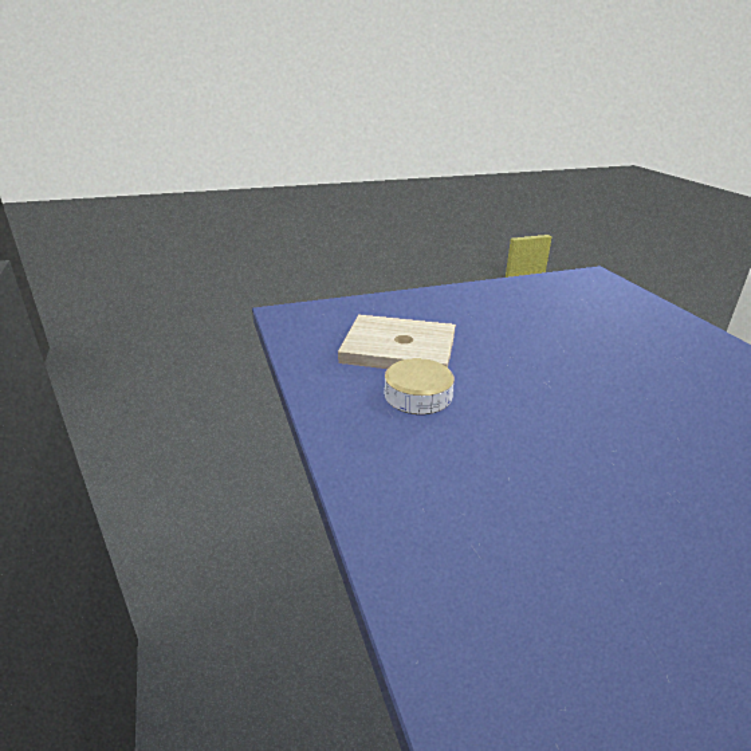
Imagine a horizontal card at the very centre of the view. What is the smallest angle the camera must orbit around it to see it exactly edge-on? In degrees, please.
Approximately 31°.
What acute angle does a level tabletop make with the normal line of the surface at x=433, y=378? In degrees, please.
Approximately 90°.
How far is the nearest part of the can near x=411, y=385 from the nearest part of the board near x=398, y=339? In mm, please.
Approximately 18 mm.
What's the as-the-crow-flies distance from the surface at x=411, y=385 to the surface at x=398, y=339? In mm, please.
Approximately 163 mm.
